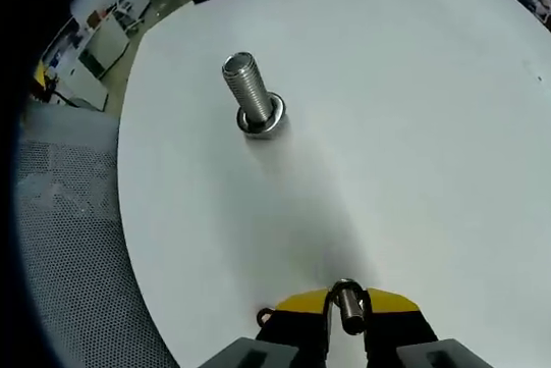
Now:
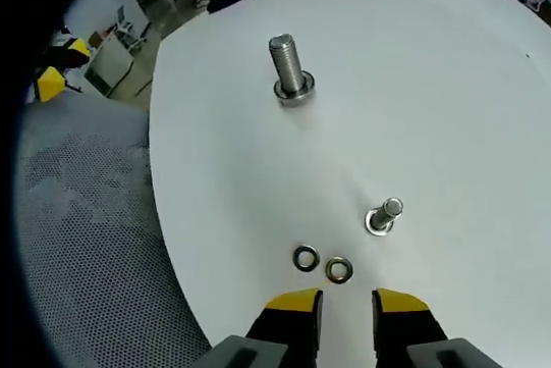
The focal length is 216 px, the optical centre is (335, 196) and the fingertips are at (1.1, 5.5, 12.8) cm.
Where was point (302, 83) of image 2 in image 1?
[270, 111]
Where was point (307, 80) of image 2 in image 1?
[276, 105]
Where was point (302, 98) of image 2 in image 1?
[271, 130]
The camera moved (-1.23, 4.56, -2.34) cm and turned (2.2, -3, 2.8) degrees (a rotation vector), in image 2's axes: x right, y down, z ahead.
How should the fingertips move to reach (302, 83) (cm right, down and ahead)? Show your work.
In image 1: (270, 111)
Lens distortion: too large to triangulate
Depth ≈ 16.5 cm
Right of the camera ≈ -2.8 cm
Down from the camera ≈ -9.7 cm
From the fingertips = (right, down, depth) - fingertips = (-2.8, -9.7, 16.5) - (1.1, 5.5, 12.8) = (-3.9, -15.2, 3.7) cm
Would the fingertips close on that exact spot? no
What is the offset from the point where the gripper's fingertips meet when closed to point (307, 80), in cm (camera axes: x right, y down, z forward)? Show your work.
In image 1: (276, 105)
Lens distortion: too large to triangulate
Depth ≈ 16.8 cm
Right of the camera ≈ -2.5 cm
Down from the camera ≈ -10.2 cm
From the fingertips = (right, down, depth) - fingertips = (-2.5, -10.2, 16.8) - (1.1, 5.5, 12.8) = (-3.6, -15.7, 4.0) cm
Would the fingertips close on that exact spot? no
